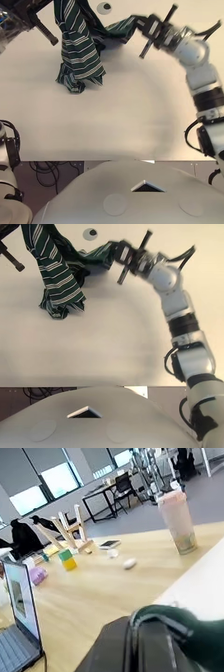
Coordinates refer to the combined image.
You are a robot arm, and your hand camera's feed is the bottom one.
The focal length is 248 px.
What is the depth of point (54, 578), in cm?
108.0
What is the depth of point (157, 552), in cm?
84.9
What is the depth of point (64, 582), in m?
0.987
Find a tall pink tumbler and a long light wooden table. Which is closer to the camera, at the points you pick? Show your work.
Tall pink tumbler: pixel (178, 521), depth: about 71.2 cm
Long light wooden table: pixel (96, 589), depth: about 80.8 cm
Depths: 71.2 < 80.8
Closer to the camera: tall pink tumbler
